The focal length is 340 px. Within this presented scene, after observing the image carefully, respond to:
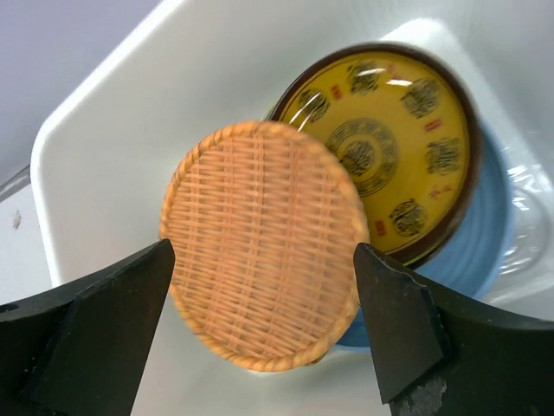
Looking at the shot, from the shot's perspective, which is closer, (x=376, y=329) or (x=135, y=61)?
(x=376, y=329)

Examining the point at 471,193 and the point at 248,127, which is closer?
the point at 471,193

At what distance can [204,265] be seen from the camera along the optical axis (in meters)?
0.252

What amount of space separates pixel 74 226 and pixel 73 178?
0.043m

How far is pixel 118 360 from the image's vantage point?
0.329 feet

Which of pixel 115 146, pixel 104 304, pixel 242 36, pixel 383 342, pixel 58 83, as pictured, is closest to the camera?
pixel 104 304

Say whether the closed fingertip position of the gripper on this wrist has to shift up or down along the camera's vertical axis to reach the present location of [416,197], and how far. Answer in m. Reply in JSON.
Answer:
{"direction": "up", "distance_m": 0.026}

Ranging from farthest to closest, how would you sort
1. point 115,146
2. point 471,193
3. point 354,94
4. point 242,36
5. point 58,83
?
point 58,83, point 115,146, point 242,36, point 354,94, point 471,193

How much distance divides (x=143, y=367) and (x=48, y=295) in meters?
0.048

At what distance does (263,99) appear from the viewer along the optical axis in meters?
0.325

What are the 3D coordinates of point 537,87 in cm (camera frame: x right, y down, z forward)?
(15.4, -7.4, 19.8)

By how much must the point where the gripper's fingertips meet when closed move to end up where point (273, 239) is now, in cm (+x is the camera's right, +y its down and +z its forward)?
(0.4, 0.1, 8.1)

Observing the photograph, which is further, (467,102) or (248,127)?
(248,127)

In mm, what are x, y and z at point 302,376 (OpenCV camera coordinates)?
(21, 136, 281)

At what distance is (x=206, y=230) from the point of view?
25.2 centimetres

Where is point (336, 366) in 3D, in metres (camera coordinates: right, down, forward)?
(0.047, 0.121, 0.268)

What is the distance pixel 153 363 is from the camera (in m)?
0.272

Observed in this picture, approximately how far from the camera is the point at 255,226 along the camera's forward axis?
0.236 meters

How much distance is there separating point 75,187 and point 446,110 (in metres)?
0.289

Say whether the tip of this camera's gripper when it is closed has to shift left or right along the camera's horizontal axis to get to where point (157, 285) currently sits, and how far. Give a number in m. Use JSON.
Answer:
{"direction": "left", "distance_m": 0.041}

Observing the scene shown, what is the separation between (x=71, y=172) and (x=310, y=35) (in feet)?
0.753

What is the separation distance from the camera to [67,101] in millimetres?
250

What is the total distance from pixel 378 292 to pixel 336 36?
0.241m

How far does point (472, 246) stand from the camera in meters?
0.203

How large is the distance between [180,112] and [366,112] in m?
0.164

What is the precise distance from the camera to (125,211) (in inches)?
12.64

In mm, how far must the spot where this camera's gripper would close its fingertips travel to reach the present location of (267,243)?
83
